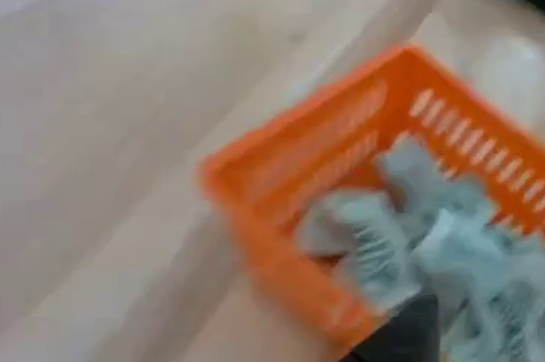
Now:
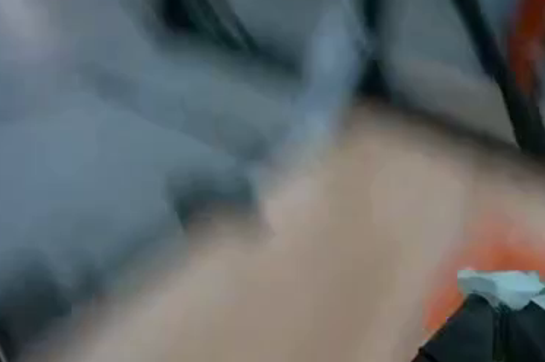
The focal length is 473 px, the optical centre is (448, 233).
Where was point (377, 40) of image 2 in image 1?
out of view
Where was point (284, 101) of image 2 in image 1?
out of view
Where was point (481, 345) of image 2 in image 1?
on the gripper
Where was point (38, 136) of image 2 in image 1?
out of view
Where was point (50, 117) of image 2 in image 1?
out of view
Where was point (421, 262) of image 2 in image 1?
hidden
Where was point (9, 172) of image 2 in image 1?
out of view
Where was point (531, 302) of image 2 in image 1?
on the gripper
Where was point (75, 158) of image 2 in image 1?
out of view
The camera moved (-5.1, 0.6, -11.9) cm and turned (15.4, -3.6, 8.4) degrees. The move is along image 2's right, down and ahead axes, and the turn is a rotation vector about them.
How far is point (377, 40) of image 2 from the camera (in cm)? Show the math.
In image 1: out of view, so can't triangulate
Depth by eye ≈ 51.3 cm
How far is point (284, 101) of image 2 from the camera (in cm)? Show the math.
In image 1: out of view, so can't triangulate
Depth by eye ≈ 45.8 cm
